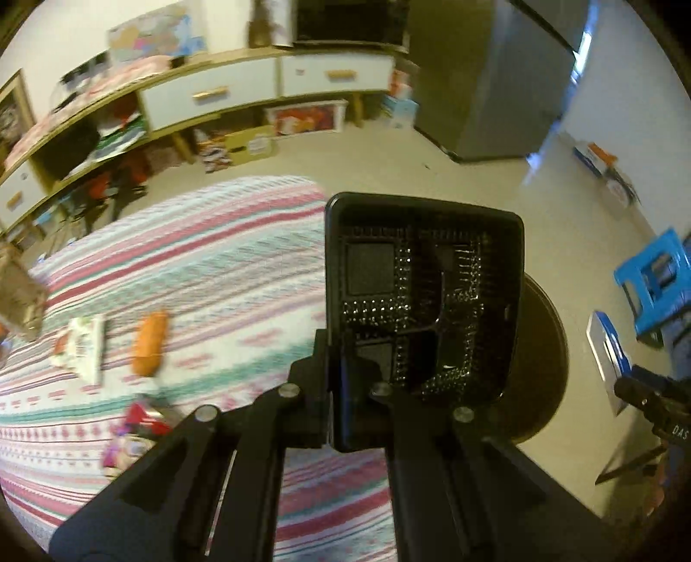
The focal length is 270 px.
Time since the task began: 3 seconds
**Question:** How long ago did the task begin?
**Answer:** The task began 3 seconds ago.

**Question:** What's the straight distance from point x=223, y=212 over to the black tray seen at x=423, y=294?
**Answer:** about 256 mm

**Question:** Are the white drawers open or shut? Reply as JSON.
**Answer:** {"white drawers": "shut"}

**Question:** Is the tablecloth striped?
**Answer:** Yes, the tablecloth has stripes.

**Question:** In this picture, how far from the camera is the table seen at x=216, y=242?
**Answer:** about 271 mm

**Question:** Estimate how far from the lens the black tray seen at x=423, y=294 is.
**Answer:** about 140 mm

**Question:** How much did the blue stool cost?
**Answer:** Can't tell from the photo.

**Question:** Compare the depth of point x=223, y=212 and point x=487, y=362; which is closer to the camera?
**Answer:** point x=487, y=362

